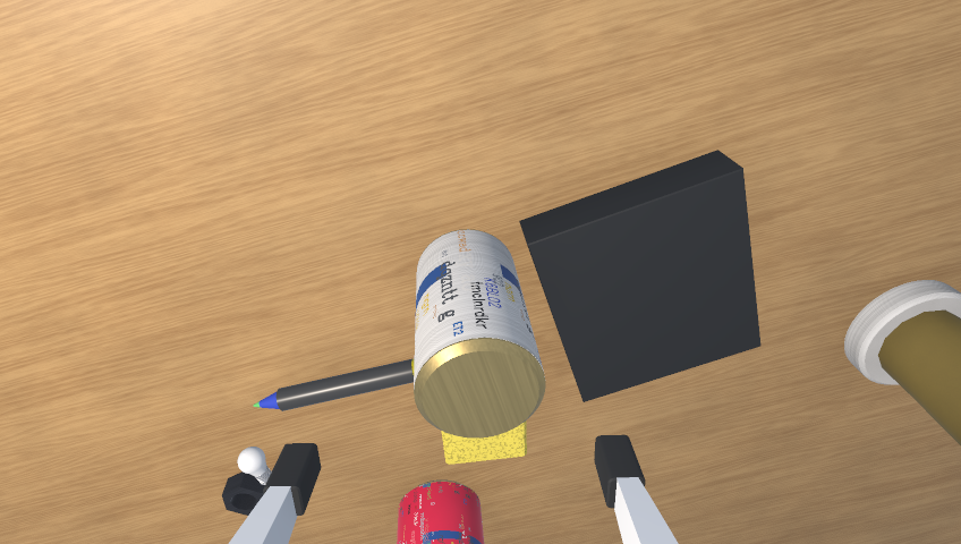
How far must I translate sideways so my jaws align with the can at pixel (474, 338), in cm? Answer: right: 0.5 cm
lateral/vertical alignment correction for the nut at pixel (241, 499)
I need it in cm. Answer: left: 19.4 cm / down: 24.2 cm
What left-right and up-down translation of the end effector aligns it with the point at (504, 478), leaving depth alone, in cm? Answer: right: 3.0 cm / down: 24.7 cm
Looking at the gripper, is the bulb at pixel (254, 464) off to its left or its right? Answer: left
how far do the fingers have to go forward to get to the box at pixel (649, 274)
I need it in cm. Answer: 18.9 cm
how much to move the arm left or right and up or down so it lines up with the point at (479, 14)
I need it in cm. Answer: right: 0.7 cm / up: 12.7 cm
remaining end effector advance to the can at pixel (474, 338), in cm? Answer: 9.4 cm
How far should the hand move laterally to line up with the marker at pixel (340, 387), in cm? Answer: left: 9.4 cm
